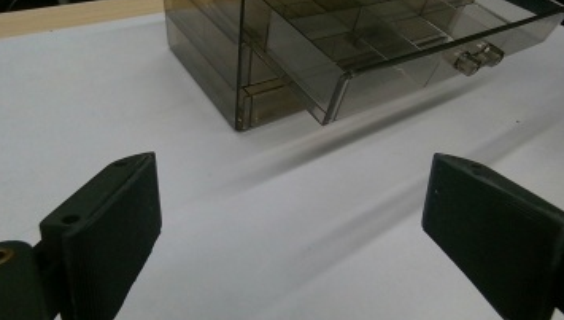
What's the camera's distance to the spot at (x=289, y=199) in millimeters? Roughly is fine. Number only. 222
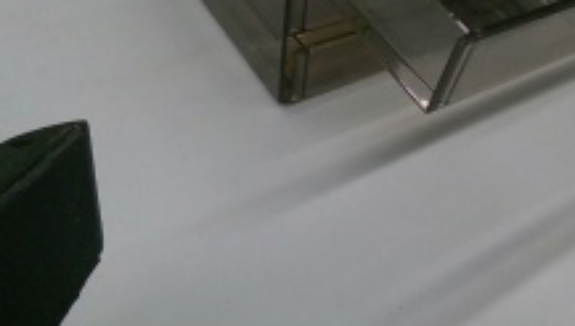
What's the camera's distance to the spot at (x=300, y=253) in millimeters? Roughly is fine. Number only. 214
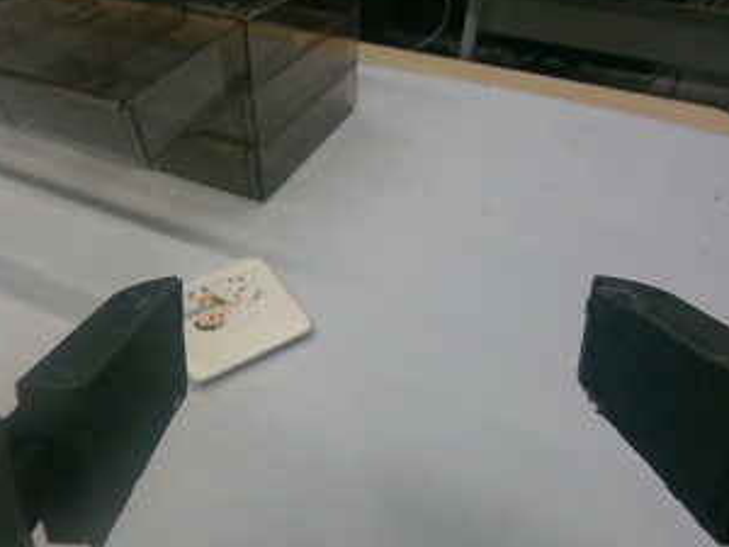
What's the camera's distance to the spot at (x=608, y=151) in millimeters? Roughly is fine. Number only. 361
